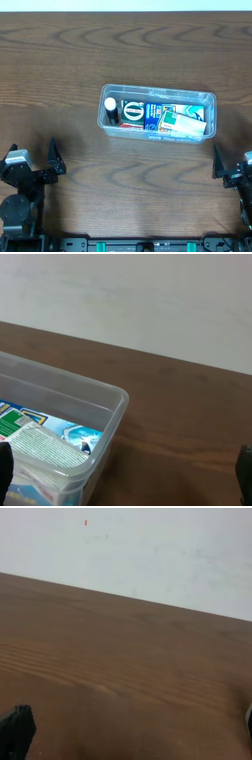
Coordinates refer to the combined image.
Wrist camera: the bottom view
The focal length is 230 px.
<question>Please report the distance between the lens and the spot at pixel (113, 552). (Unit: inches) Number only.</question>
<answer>22.5</answer>
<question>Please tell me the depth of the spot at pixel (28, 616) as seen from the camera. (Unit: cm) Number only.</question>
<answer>47.2</answer>
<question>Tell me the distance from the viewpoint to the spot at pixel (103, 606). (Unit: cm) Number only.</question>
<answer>55.6</answer>
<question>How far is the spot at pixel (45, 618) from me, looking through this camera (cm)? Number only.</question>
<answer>47.9</answer>
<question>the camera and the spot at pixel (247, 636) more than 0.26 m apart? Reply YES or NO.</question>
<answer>YES</answer>
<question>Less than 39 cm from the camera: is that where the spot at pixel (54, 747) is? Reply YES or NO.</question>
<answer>YES</answer>
